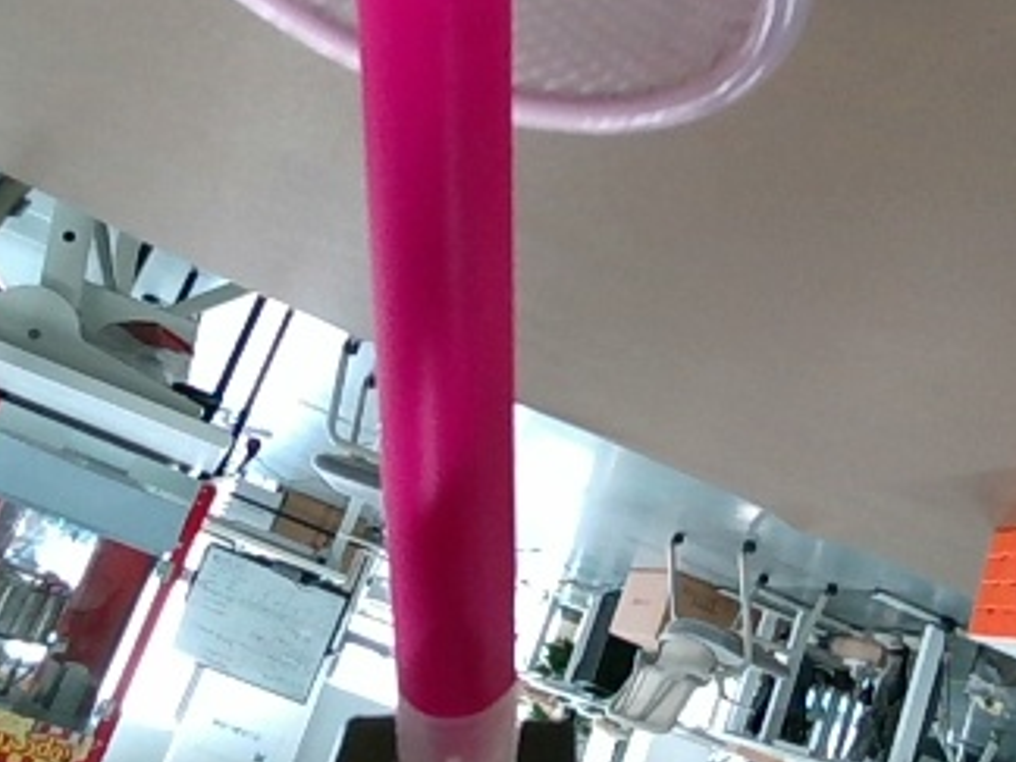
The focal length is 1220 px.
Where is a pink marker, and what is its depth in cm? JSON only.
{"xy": [440, 349], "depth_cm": 12.3}
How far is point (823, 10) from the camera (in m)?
0.28
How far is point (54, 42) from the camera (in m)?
0.47
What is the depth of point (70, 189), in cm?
65.9
